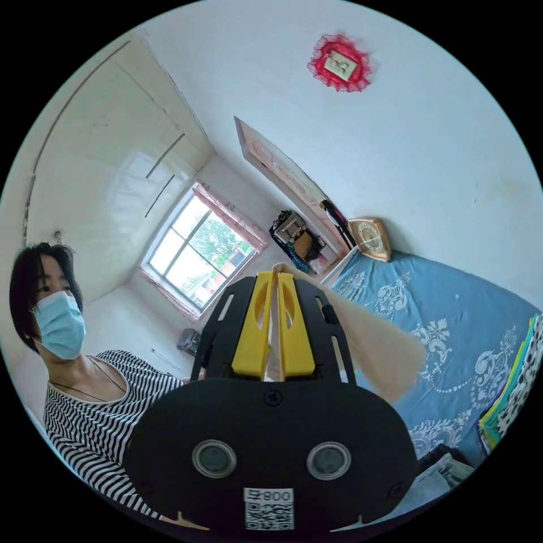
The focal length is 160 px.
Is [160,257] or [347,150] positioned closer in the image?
[347,150]

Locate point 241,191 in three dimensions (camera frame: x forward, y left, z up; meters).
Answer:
(3.007, 0.644, 1.769)

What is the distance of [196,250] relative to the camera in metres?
3.409

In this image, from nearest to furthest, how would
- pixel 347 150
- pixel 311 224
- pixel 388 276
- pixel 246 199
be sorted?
pixel 347 150
pixel 388 276
pixel 311 224
pixel 246 199

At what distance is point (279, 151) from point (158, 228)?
322.3 cm

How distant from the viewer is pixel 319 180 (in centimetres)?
116.3

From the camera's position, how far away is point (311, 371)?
59 mm

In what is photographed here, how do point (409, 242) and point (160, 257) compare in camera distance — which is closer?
point (409, 242)

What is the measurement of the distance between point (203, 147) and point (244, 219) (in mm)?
1746

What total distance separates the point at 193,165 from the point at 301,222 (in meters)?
2.528

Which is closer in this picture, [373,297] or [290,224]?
[373,297]

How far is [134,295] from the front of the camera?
296.8 centimetres

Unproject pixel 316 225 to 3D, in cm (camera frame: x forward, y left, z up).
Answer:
(209.2, -61.0, 70.7)

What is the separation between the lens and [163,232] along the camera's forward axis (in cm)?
318.2

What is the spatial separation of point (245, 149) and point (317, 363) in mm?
2539

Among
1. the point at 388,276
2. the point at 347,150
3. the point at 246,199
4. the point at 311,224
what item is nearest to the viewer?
the point at 347,150

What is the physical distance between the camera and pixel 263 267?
3.363 meters

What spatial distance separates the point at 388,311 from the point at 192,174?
3945 millimetres

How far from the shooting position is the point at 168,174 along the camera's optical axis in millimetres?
2194

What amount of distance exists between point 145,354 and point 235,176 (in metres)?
4.149

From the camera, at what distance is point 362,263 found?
117.5cm

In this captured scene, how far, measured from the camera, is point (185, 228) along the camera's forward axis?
3271mm

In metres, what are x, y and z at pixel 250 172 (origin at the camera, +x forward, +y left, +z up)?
(2.481, 0.402, 1.866)
